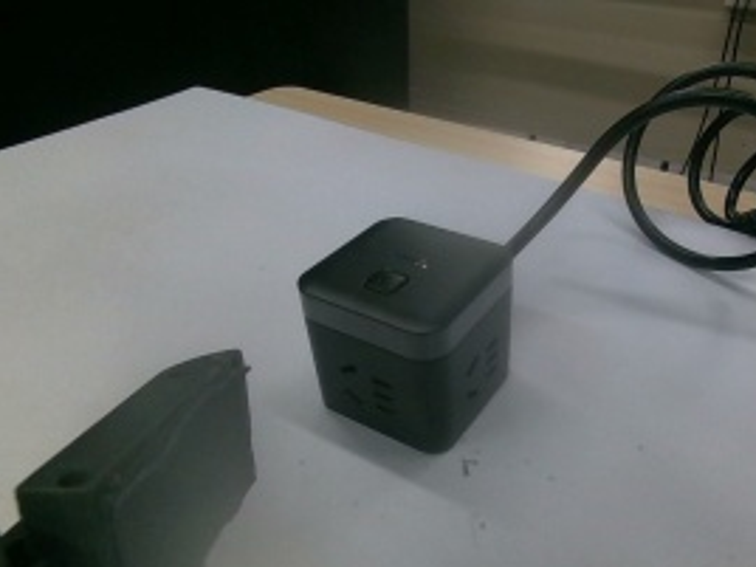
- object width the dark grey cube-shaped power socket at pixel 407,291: 7 cm
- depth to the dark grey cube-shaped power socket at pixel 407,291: 20 cm
